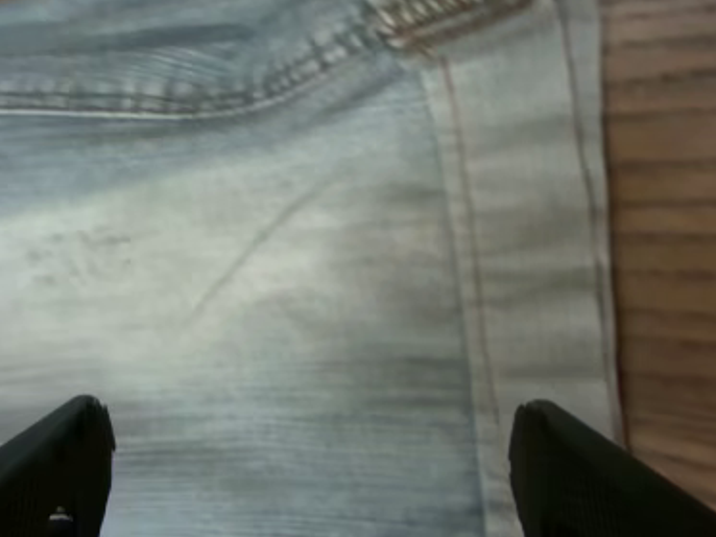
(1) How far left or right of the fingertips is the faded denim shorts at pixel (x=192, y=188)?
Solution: left: 3.8 cm
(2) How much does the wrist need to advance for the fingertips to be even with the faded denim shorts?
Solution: 11.1 cm
